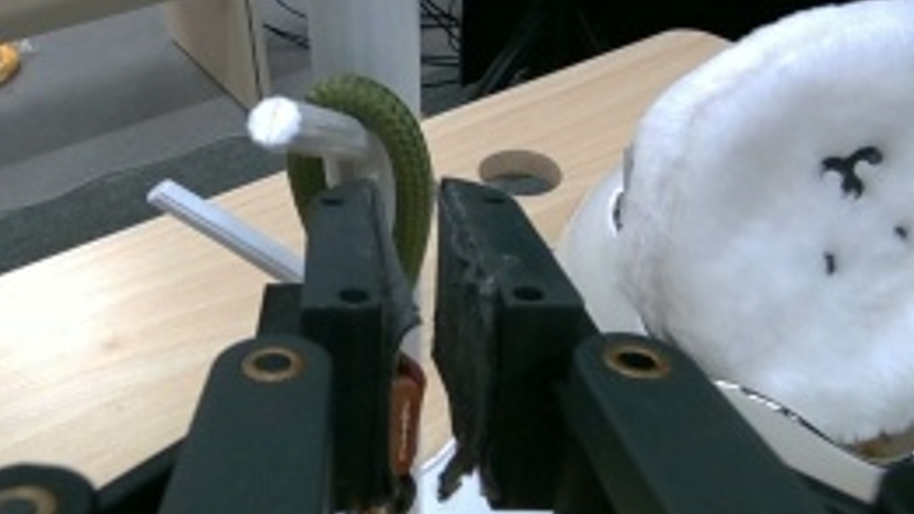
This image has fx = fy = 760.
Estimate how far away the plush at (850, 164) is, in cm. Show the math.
True size ≈ 12.5 cm
Edges: (850, 5), (850, 438)
Size in the image = 438 − 5 = 433 px
Distance = focal length × true size ÷ size in the image = 760 × 12.5 ÷ 433 = 21.9 cm
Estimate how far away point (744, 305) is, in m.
0.21
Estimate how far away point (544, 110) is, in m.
0.51
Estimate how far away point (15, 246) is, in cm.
140.0
